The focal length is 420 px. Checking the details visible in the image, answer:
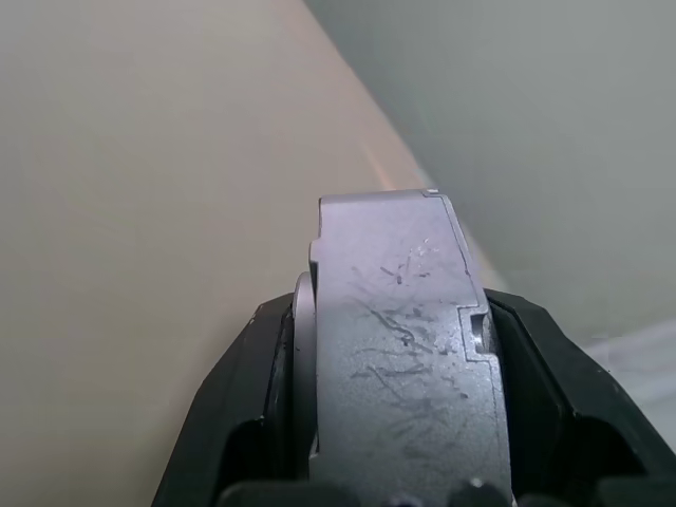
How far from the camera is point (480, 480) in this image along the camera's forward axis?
0.206ft

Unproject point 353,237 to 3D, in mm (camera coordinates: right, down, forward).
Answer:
(3, -4, 87)

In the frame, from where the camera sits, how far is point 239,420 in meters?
0.061

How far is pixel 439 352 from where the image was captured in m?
0.070

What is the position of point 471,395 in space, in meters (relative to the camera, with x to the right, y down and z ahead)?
(0.021, 0.023, 0.067)

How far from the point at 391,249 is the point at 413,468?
40 millimetres

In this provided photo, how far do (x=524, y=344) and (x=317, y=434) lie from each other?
3.8 cm

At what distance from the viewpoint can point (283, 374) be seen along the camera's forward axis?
2.74 inches

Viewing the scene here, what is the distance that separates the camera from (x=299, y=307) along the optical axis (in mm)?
83

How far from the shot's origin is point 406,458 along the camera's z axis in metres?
0.062

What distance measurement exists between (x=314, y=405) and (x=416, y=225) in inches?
1.67

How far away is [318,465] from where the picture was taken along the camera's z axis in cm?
6.5

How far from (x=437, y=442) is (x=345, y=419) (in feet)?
0.047

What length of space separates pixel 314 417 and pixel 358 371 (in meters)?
0.012

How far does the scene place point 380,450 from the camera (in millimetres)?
63

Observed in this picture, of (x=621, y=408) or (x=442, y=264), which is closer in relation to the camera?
(x=621, y=408)

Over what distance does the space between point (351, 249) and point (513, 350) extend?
3.6 centimetres

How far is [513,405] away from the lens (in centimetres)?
7.3

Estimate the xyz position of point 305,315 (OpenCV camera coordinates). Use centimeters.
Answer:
(-0.6, 1.2, 8.1)
